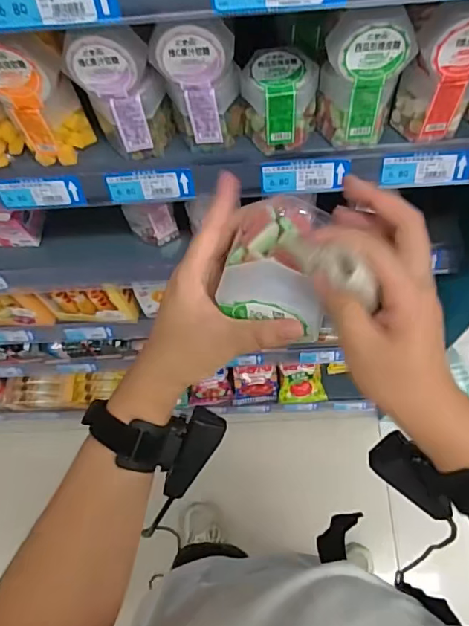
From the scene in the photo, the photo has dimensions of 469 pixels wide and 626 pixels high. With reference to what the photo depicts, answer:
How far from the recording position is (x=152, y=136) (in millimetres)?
533

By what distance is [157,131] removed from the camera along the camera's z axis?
53.5 cm

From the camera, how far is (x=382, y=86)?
18.08 inches

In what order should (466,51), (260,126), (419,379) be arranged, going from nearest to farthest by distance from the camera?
(419,379)
(466,51)
(260,126)

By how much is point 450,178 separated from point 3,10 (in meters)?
0.463

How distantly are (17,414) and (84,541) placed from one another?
53.25 inches

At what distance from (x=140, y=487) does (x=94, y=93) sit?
1.210ft

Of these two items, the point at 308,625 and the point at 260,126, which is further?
the point at 260,126

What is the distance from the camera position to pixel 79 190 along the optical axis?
22.81 inches

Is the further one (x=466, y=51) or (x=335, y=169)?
(x=335, y=169)

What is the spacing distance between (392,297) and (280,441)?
122.8 centimetres

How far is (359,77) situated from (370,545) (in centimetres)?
127.1

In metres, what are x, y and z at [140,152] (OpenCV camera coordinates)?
(-0.105, -0.181, 0.549)

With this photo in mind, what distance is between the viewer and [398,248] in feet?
1.023

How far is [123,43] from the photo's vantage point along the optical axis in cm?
43.1

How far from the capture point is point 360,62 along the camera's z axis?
43.3 centimetres

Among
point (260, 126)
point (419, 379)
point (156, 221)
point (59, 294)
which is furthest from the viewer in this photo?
point (59, 294)

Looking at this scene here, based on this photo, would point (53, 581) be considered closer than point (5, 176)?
Yes

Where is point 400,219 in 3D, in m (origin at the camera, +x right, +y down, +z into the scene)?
(0.108, -0.061, 0.312)

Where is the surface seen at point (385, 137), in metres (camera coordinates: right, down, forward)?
(0.172, -0.200, 0.544)

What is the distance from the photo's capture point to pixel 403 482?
0.368 m

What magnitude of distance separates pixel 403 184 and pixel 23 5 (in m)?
0.413

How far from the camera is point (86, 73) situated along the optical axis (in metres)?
0.456
